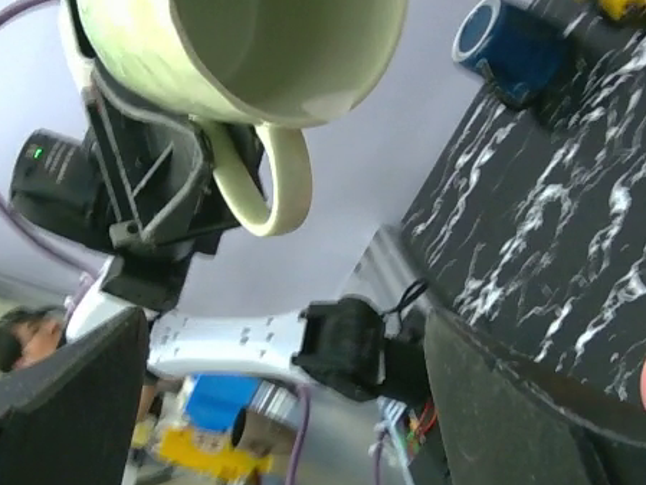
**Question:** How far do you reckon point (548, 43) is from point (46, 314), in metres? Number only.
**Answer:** 0.721

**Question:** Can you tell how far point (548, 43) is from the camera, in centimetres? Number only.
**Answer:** 58.9

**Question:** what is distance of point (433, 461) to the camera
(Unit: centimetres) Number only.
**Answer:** 54.1

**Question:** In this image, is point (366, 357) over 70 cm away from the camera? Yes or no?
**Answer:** No

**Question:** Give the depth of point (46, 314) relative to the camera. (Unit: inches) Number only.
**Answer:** 30.6

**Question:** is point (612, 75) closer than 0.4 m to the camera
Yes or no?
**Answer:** No

